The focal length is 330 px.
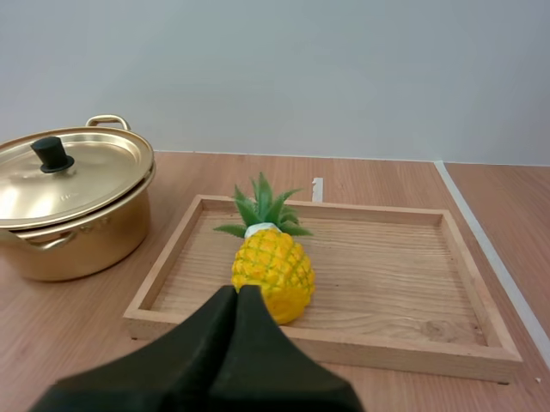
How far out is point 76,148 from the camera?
13.64 inches

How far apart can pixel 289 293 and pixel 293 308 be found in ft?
0.05

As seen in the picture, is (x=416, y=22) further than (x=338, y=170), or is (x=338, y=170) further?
(x=338, y=170)

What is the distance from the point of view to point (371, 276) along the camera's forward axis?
0.28 m

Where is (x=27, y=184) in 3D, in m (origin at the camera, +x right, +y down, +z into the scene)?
(-0.214, -0.022, 0.282)

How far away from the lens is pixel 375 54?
38.8 cm

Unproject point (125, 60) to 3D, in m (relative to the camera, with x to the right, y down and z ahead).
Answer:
(-0.197, -0.194, 0.429)

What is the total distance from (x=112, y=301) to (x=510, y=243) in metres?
0.37

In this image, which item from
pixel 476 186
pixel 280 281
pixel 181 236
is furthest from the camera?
pixel 476 186

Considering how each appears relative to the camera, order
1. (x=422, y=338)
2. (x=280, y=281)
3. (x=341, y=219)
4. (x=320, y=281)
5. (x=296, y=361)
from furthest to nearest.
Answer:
1. (x=341, y=219)
2. (x=320, y=281)
3. (x=422, y=338)
4. (x=280, y=281)
5. (x=296, y=361)

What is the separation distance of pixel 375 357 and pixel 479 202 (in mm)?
259

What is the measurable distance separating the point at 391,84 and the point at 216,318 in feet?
1.31

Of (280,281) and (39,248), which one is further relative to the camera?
(39,248)

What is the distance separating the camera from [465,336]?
0.765ft

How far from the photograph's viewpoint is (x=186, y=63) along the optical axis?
0.42 meters

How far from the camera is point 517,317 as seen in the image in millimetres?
255

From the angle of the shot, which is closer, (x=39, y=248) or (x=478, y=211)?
(x=39, y=248)

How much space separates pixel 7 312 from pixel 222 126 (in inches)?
12.55

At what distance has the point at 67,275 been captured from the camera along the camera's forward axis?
0.925 ft

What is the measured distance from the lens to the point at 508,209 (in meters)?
0.37

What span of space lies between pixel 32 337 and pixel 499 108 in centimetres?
53.4

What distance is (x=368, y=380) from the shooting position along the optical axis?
216 mm

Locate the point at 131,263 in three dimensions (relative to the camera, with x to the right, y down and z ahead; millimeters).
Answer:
(-136, 50, 310)
